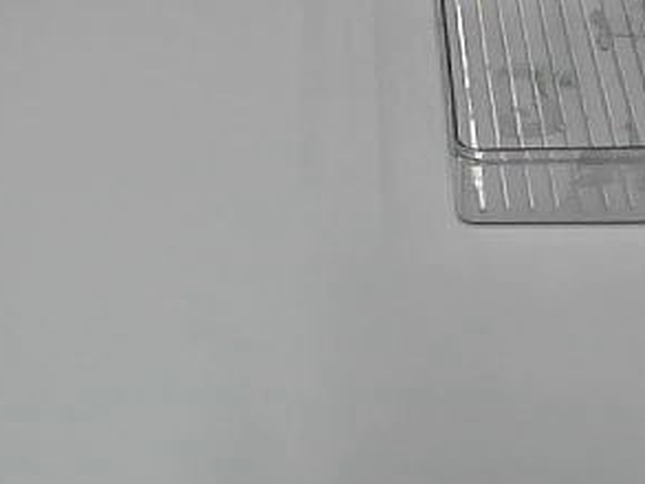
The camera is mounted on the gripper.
depth from camera for the spot at pixel [551, 199]
I need it in inches.
Around 18.7 inches
depth from camera for the spot at pixel [346, 75]
I need it in inches.
Around 21.4 inches
depth from camera for the spot at pixel [555, 192]
I need it in inches.
Around 18.5 inches
depth from camera for the spot at pixel [192, 126]
I need it in inches.
Around 20.4 inches
depth from camera for the spot at pixel [130, 82]
I need it in inches.
Around 21.2 inches
